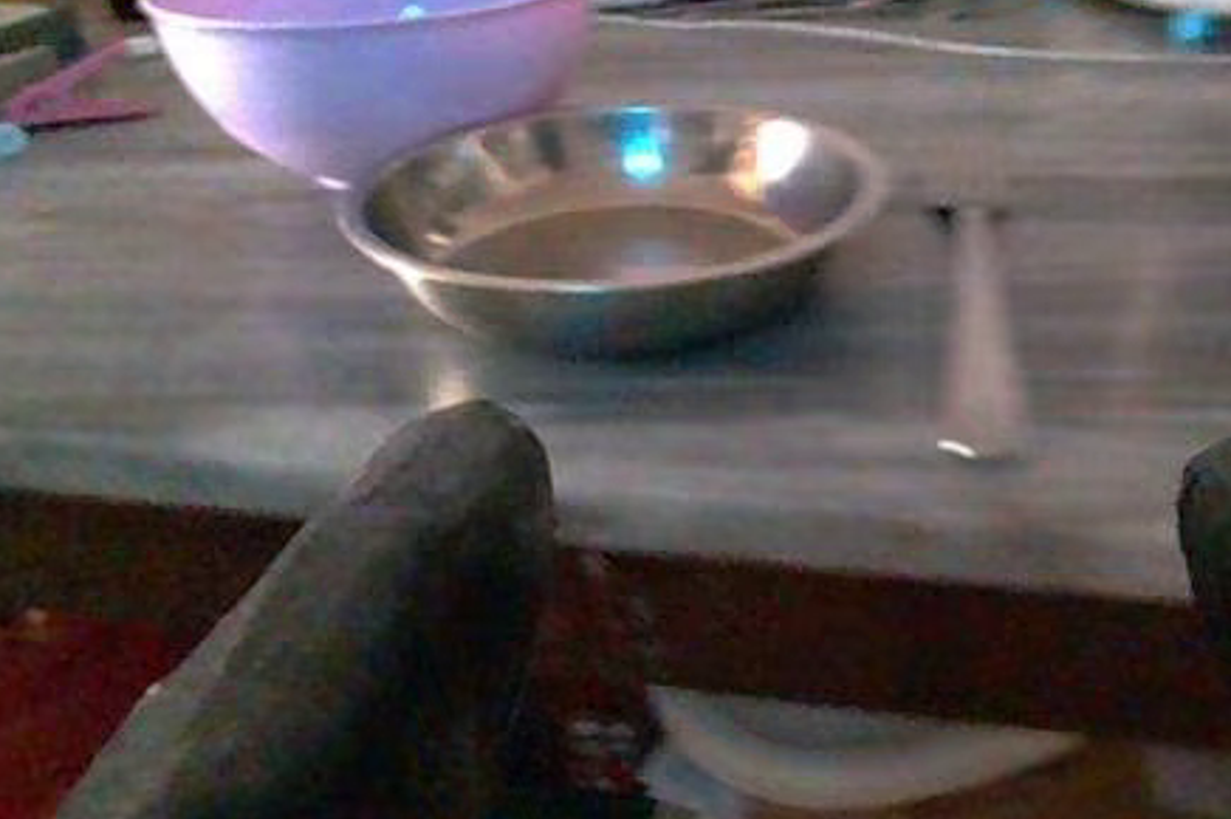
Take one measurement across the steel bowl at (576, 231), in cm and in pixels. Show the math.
Physical size ≈ 13.1 cm
Edges: (343, 231), (854, 231)
Size in pixels = 854 - 343 = 511 px
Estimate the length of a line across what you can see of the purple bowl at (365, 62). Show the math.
Physical size ≈ 12.3 cm
Edges: (181, 81), (585, 41)
Size in pixels = sqrt((585 - 181)^2 + (81 - 41)^2) = 406 px
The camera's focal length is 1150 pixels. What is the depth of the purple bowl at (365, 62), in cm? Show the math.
Distance from the camera = focal length * physical size / size in pixels = 1150 * 12.3 / 406 = 34.8 cm
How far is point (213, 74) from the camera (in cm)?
33.4
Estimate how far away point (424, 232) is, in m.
0.33
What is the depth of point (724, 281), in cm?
26.7
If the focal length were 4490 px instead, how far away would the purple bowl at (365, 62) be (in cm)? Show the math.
Distance from the camera = focal length * physical size / size in pixels = 4490 * 12.3 / 406 = 136.0 cm
